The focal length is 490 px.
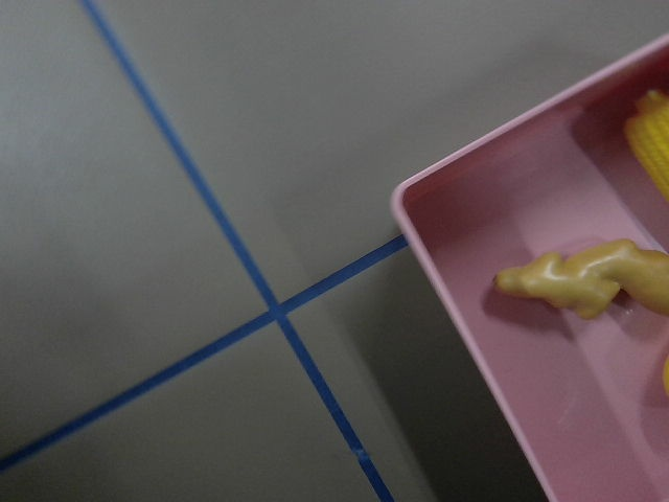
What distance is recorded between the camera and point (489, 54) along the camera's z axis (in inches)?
14.44

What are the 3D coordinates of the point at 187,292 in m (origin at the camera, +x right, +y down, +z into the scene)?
(-0.121, 0.032, 0.401)

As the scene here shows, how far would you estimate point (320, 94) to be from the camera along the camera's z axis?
0.380 metres

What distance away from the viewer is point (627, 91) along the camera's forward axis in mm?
358

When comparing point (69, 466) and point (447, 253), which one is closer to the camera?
point (447, 253)

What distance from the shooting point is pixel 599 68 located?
36.2cm

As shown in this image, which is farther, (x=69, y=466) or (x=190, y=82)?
(x=69, y=466)

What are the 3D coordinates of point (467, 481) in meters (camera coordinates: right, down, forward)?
(0.107, 0.184, 0.392)

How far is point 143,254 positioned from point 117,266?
0.082ft

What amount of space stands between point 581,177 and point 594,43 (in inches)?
3.91

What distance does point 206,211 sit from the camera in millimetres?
395

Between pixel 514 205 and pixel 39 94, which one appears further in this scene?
pixel 39 94

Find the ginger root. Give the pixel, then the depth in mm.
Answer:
[584,276], 339 mm

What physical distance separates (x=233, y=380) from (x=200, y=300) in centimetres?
7.1

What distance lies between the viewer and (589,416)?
0.375 meters

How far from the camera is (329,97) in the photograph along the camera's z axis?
0.380 metres

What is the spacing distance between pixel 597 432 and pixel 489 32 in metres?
0.317

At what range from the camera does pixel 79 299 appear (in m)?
0.409
